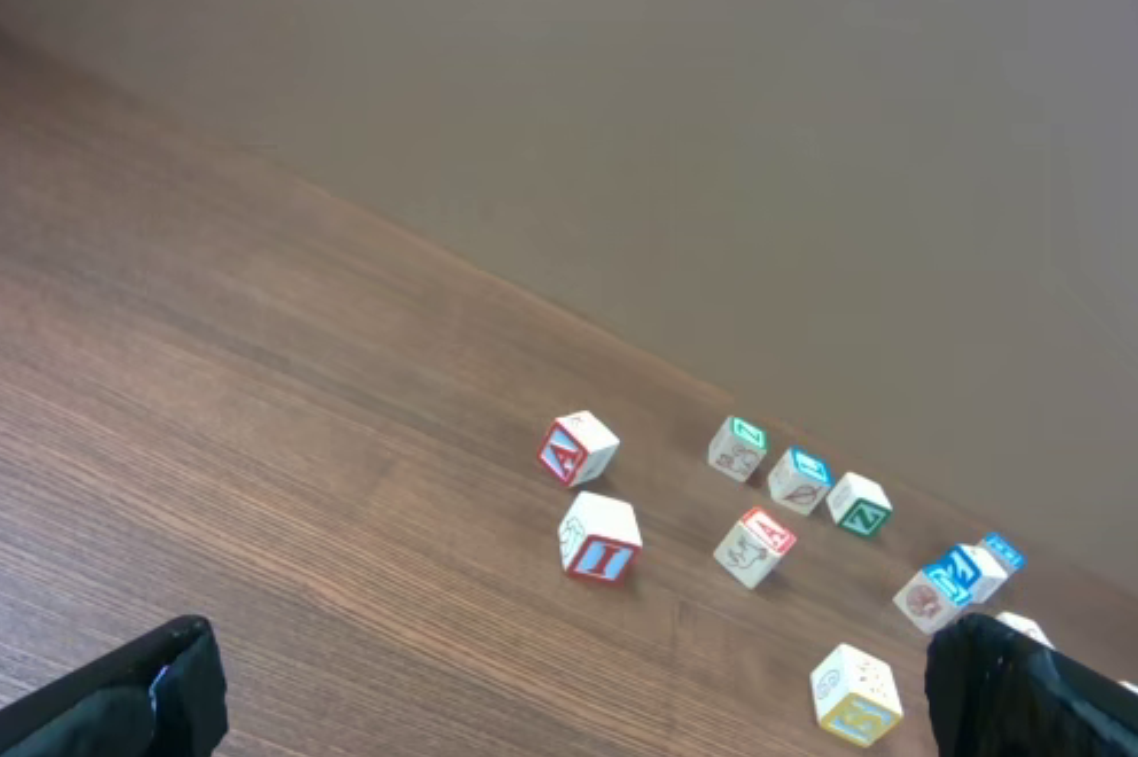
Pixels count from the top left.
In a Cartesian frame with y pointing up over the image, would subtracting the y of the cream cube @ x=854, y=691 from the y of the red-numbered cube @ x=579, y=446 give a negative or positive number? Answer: Positive
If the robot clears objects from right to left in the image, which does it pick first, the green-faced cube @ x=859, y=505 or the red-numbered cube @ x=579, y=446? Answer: The green-faced cube
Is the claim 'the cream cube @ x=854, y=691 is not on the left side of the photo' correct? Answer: Yes
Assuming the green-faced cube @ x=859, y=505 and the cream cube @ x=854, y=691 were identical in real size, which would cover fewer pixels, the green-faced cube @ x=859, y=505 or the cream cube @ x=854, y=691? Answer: The green-faced cube
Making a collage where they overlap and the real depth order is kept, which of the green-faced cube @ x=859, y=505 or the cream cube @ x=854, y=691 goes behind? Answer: The green-faced cube
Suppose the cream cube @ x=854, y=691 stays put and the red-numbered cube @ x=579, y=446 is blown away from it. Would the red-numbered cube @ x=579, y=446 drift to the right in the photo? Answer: No
